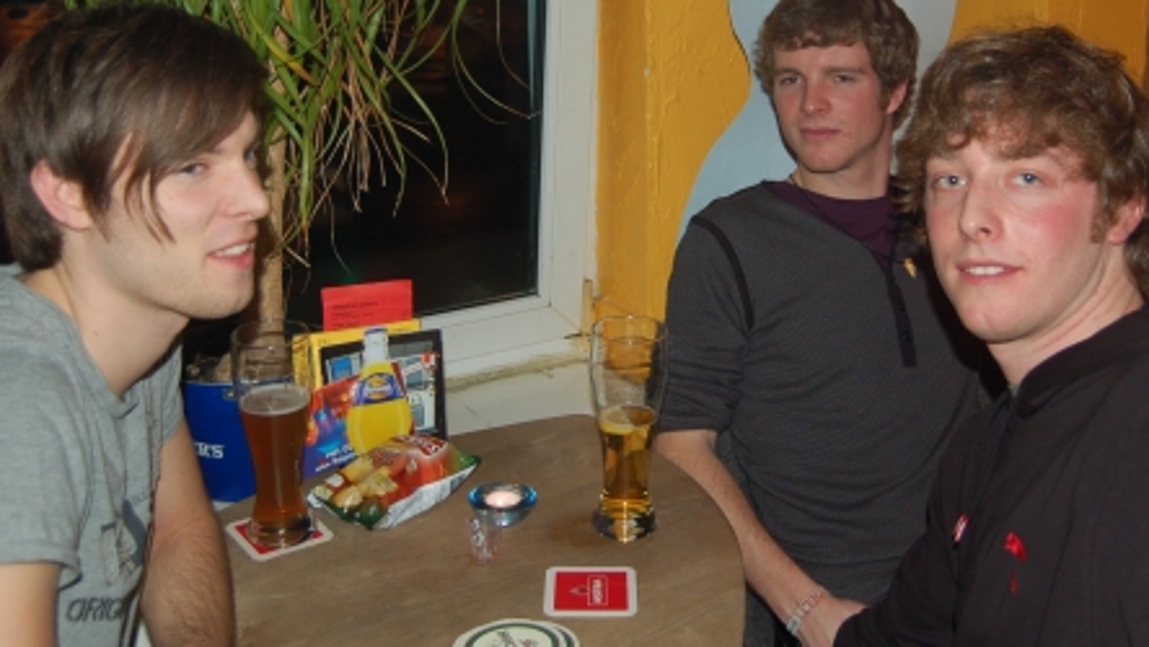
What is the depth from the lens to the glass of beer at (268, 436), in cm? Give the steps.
Edges: (263, 330), (289, 546)
Actual size across the view ≈ 23.4 cm
Size in the image = √((289 - 263)² + (546 - 330)²) = 218 px
Focal length ≈ 1420 px
Depth = focal length × actual size / size in the image = 1420 × 23.4 / 218 = 152.4 cm
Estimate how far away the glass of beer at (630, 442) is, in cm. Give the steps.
Edges: (624, 315), (624, 543)
Actual size across the view ≈ 25.0 cm
Size in the image = 543 - 315 = 228 px
Depth = focal length × actual size / size in the image = 1420 × 25.0 / 228 = 155.7 cm
